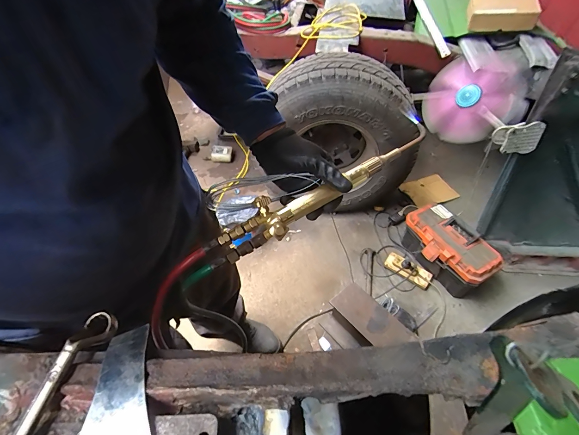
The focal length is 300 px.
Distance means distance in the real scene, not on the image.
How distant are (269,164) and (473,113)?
0.99m

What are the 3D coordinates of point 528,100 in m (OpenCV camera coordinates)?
(0.948, -0.464, 1.204)

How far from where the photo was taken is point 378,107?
115.7cm

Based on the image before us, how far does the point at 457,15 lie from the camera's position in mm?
1407

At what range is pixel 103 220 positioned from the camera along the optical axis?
26.9cm

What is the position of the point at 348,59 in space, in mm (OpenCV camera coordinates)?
(220, -595, 1143)

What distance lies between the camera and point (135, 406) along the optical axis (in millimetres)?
233

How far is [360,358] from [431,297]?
1.25 metres

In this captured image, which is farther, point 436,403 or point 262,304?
point 262,304

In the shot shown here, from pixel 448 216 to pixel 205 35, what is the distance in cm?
131.8

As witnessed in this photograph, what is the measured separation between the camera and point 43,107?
0.19 m

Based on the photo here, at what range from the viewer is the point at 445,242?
1287 mm

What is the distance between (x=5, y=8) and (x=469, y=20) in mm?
1710

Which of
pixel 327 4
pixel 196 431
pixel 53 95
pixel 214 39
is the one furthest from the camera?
pixel 327 4

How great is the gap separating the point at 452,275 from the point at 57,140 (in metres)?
1.39

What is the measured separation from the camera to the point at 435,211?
1420 mm

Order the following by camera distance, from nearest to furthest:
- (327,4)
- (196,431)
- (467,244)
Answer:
(196,431) < (467,244) < (327,4)

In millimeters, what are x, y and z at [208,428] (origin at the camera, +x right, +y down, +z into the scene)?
(-63, 162, 234)

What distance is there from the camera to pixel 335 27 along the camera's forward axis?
4.419 ft

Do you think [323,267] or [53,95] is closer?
[53,95]

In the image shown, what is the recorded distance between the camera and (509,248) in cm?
139.2

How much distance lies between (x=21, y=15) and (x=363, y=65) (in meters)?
1.14

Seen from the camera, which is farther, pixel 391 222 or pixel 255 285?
pixel 391 222
